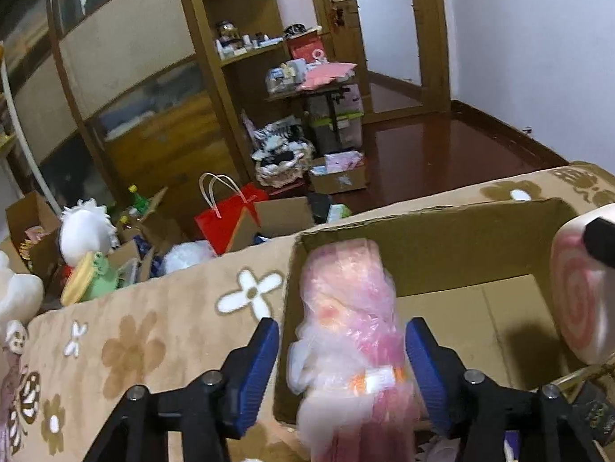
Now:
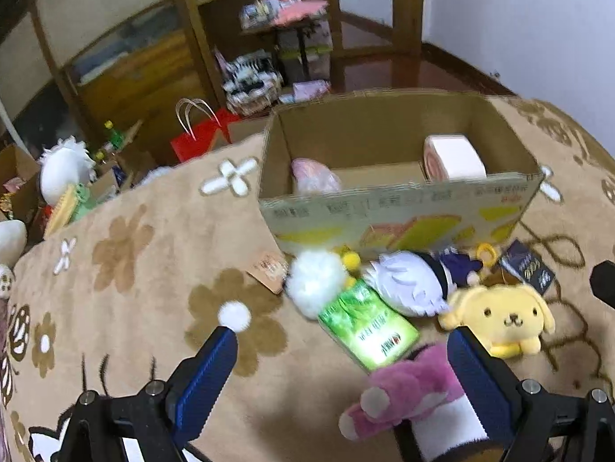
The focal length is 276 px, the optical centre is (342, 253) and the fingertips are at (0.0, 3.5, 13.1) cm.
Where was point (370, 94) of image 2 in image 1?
[425, 212]
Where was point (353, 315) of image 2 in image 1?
out of view
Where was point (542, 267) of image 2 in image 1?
[608, 411]
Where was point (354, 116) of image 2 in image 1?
[405, 241]
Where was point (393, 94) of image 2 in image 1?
[454, 210]
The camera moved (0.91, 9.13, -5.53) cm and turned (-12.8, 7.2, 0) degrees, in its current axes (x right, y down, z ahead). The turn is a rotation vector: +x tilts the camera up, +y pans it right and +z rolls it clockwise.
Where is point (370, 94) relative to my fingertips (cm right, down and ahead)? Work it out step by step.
Same point in image 1: (425, 212)
Lens distortion: too large to triangulate
Depth ≈ 25.7 cm
Right of the camera ≈ 2.9 cm
Down from the camera ≈ -16.9 cm
From the fingertips = (right, down, depth) − fingertips = (2.9, -16.9, 25.7) − (0.0, 3.5, 13.1) = (2.9, -20.4, 12.6) cm
Between the fingers? no
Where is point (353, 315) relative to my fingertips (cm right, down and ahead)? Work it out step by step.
Same point in image 1: out of view, so can't triangulate
Depth ≈ 22.4 cm
Right of the camera = (x − centre x) × depth ÷ focal length = (353 − 342) × 22.4 ÷ 276 = 0.9 cm
Down from the camera = (y − centre y) × depth ÷ focal length = (315 − 253) × 22.4 ÷ 276 = 5.0 cm
From the fingertips = (right, down, depth) − fingertips = (0.9, 5.0, 22.4) − (0.0, 3.5, 13.1) = (0.9, 1.5, 9.3) cm
Between the fingers? no
